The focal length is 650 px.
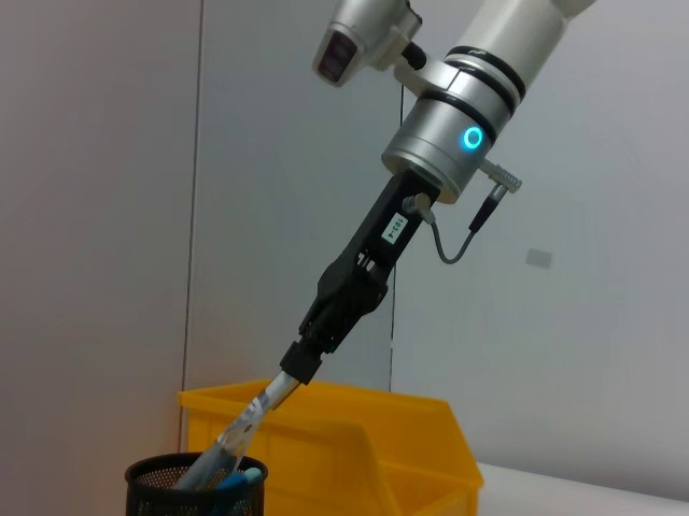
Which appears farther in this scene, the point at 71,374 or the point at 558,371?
the point at 558,371

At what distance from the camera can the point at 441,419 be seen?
0.56 m

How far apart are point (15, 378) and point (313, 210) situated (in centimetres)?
38.2

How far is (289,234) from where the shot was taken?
27.93 inches

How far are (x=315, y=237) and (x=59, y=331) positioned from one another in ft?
1.11

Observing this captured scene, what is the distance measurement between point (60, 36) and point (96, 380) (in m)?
0.25

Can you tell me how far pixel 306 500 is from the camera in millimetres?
483

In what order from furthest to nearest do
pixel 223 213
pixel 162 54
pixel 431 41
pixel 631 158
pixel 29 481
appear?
pixel 431 41, pixel 631 158, pixel 223 213, pixel 162 54, pixel 29 481

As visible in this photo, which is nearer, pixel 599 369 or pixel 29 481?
pixel 29 481

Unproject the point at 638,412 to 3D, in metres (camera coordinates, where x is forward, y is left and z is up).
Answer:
(0.783, -0.356, -0.180)

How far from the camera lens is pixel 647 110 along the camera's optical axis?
791 millimetres

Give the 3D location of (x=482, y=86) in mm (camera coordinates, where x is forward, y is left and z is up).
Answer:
(395, -87, 105)

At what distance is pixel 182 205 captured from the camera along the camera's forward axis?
1.888 feet

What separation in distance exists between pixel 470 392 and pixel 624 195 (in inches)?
12.47

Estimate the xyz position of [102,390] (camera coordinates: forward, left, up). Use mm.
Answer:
(509, 181, -101)

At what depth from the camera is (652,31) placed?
792 mm

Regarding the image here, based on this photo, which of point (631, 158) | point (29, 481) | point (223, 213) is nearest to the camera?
point (29, 481)

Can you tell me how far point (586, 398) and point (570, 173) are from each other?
280 mm

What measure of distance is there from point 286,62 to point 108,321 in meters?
0.34

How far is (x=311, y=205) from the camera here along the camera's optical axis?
0.75 metres

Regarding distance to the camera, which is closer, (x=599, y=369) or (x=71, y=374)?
(x=71, y=374)

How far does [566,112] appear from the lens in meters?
0.83

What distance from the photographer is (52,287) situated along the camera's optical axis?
47.1cm
